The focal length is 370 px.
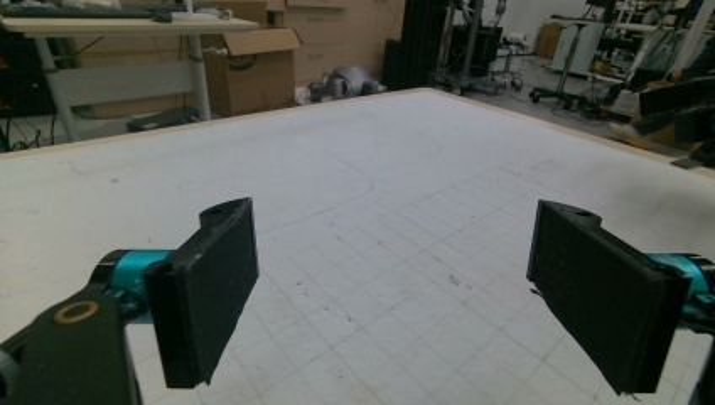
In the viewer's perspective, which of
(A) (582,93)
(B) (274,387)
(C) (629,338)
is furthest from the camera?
(A) (582,93)

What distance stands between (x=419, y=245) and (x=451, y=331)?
2.98 inches

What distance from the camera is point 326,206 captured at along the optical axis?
297mm

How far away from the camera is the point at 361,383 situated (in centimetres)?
16.6

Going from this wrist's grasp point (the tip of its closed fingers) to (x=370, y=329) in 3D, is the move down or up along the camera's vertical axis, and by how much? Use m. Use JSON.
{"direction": "down", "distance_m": 0.060}

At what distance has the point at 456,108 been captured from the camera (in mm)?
587

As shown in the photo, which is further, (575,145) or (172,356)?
(575,145)

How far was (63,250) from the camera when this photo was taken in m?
0.23

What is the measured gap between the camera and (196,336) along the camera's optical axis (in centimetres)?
6.7

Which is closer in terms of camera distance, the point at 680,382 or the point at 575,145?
the point at 680,382

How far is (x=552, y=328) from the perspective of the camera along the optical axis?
8.03 inches

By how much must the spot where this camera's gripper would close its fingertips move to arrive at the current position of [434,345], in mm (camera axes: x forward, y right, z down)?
(74, 30, 66)

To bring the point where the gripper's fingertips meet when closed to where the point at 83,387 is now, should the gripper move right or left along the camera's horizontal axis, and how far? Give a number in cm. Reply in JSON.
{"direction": "left", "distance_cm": 4.4}

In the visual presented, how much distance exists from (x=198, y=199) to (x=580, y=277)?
0.28m

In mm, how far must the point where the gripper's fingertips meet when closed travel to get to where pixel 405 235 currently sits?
161

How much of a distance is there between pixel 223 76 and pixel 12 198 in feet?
6.96

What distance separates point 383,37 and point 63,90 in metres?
2.45

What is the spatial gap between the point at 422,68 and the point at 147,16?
1.93 m

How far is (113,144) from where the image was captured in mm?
369

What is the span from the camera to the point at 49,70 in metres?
1.40

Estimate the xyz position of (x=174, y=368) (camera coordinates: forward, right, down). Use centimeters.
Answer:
(6.8, -3.4, 3.1)

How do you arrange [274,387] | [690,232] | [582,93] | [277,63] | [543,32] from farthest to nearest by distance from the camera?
[543,32] → [582,93] → [277,63] → [690,232] → [274,387]

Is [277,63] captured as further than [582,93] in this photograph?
No

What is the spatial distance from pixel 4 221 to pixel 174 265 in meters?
0.28

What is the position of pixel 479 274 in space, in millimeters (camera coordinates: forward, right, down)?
(240, 80, 47)

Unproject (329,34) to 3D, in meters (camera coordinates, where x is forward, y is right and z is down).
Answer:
(2.876, -0.222, -1.324)

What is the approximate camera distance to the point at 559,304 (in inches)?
3.43
